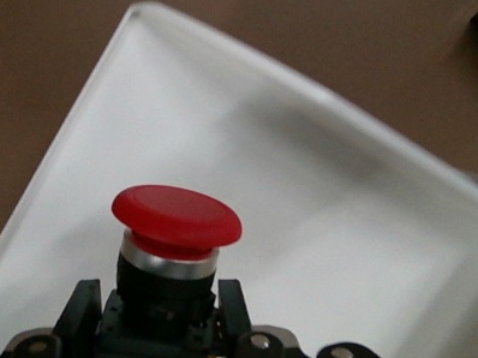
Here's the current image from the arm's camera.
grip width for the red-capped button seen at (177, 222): 0.036m.
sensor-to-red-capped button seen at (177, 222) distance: 0.125m.
